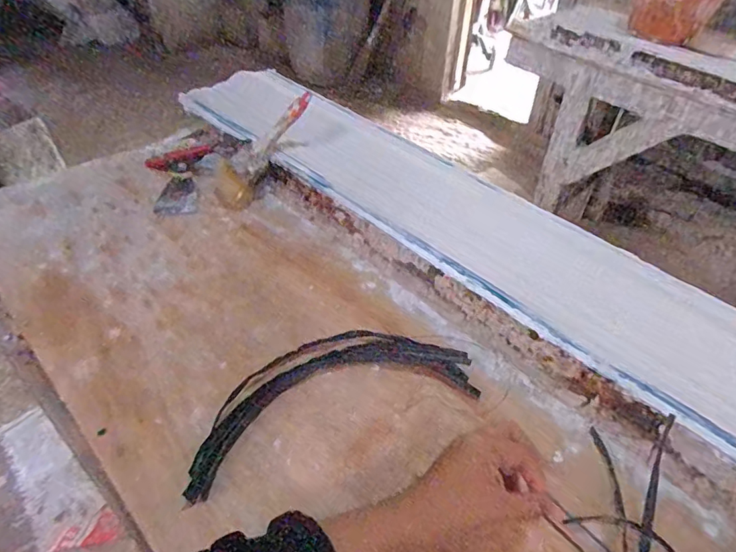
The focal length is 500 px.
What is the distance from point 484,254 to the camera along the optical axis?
0.603 m

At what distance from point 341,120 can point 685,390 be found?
579 mm

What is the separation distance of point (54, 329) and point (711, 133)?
4.532 ft

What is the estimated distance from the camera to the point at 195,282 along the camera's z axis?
2.062ft

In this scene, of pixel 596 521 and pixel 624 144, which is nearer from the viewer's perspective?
pixel 596 521

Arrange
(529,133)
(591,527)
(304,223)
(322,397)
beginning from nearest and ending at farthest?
(591,527) < (322,397) < (304,223) < (529,133)

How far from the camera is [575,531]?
1.394 feet

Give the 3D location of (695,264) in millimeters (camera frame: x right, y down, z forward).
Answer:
(1417, -50, 2155)

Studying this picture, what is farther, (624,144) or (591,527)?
(624,144)

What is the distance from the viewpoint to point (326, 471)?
1.495 feet

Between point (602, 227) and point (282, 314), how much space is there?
2.102 metres

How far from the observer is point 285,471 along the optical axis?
451mm

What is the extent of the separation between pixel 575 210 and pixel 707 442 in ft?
6.369

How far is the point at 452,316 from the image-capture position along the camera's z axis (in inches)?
23.79

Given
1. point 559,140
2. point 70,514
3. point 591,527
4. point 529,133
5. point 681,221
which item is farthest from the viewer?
point 529,133

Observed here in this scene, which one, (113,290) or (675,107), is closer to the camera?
(113,290)

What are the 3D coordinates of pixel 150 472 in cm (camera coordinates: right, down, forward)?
(-19.3, 17.4, 44.2)

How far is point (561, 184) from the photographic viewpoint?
151.7 cm

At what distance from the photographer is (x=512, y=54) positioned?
141.7 cm

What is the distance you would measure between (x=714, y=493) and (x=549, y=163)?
1.210 meters

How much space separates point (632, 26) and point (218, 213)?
117.7 cm

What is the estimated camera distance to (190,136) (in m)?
0.859

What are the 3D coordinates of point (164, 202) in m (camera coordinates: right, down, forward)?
(-0.304, -0.109, 0.743)
